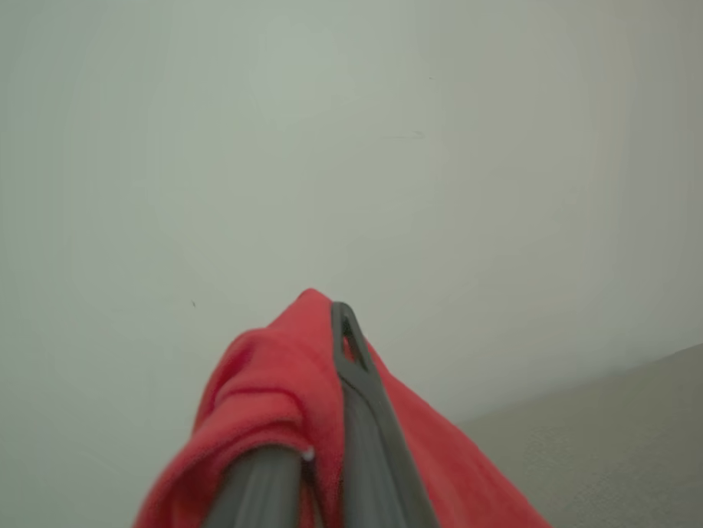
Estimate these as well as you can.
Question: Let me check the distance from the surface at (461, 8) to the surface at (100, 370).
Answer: roughly 88.5 centimetres

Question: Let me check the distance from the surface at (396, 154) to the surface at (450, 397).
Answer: roughly 47.4 centimetres

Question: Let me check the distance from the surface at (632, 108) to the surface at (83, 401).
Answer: roughly 119.3 centimetres

